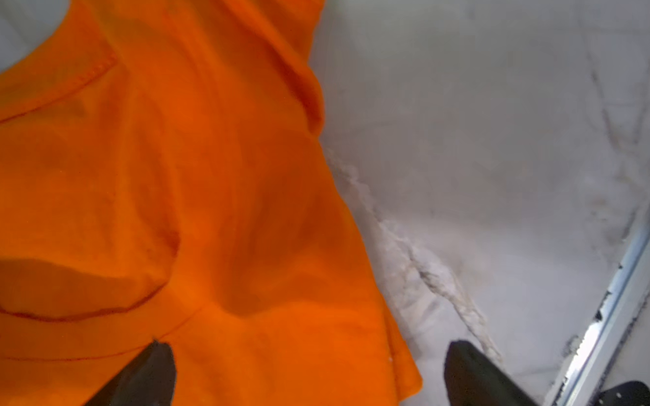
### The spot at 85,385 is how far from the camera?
About 135 millimetres.

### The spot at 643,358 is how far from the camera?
About 167 millimetres.

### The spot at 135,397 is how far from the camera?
About 78 millimetres.

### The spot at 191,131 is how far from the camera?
About 100 millimetres.

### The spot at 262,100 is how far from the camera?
About 97 millimetres.

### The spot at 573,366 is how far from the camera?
About 164 millimetres.

